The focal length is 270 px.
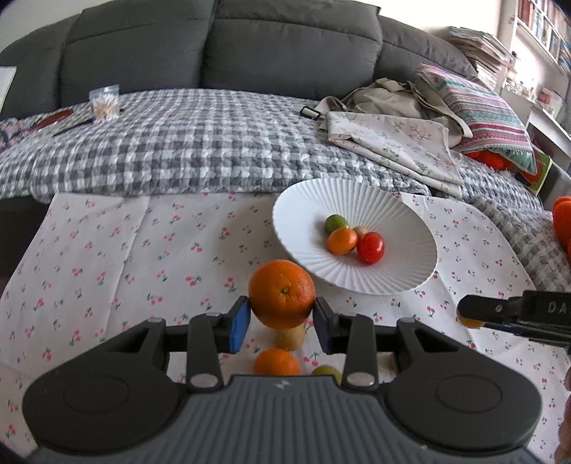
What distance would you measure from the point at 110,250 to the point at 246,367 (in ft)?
0.728

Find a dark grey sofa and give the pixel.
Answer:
[214, 46]

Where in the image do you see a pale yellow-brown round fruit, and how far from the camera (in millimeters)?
[290,336], 222 millimeters

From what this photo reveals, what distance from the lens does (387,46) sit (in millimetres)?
735

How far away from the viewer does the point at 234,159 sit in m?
0.392

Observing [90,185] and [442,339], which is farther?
[90,185]

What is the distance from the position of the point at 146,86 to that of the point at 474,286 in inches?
39.19

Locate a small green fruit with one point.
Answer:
[327,370]

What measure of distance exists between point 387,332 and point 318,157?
0.379 metres

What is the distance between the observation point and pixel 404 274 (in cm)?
28.2

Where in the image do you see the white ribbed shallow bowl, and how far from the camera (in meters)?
[393,214], 0.367 meters

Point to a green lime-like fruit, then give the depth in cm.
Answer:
(335, 223), 33.5 cm

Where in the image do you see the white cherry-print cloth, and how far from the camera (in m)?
(143, 257), 0.288 m

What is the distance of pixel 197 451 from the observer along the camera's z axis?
37 mm

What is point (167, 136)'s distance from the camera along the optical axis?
0.387m

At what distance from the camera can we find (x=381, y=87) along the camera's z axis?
2.311 feet

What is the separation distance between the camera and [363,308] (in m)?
0.274

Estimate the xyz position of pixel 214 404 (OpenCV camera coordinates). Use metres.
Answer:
(-0.015, 0.038, 0.051)

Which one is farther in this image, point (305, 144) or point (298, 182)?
point (305, 144)

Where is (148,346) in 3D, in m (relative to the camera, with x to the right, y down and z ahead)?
(-0.043, 0.034, 0.073)

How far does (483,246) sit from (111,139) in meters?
0.664

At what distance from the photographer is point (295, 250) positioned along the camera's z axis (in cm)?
27.9

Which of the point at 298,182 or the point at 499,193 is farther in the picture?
the point at 499,193
